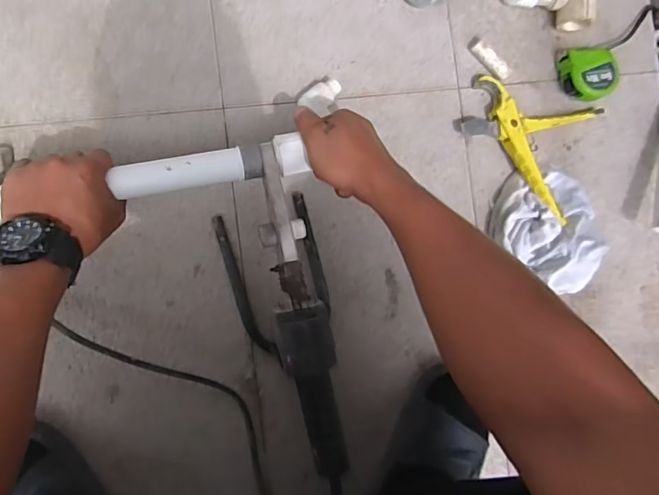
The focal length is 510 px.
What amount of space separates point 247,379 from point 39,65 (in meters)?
0.434

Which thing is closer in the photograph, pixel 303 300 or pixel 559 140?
pixel 303 300

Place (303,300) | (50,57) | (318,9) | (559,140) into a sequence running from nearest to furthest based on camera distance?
(303,300) < (50,57) < (318,9) < (559,140)

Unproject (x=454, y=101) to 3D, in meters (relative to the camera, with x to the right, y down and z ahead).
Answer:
(0.160, -0.192, 0.659)

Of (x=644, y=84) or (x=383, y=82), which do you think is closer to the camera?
(x=383, y=82)

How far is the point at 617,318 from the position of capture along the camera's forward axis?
0.740 m

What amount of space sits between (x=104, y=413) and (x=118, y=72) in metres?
0.391

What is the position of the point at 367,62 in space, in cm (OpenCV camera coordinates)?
(4.7, -23.4, 62.7)

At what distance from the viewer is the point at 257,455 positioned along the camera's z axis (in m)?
0.609

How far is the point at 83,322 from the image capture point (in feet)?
1.828

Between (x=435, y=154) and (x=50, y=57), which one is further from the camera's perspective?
(x=435, y=154)

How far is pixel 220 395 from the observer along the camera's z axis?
1.968ft

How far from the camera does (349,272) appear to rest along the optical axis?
2.075 feet

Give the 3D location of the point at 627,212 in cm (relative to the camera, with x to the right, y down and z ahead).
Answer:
(40.7, -5.2, 73.3)

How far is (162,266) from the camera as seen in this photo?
576mm

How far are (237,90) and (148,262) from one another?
0.750ft

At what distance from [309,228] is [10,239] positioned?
1.048 ft

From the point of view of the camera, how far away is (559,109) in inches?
28.13

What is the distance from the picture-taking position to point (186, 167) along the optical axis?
0.477m

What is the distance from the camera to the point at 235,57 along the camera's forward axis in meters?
0.585

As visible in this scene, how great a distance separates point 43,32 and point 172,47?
144mm

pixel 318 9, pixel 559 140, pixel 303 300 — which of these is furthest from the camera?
pixel 559 140

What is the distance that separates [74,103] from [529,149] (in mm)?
556
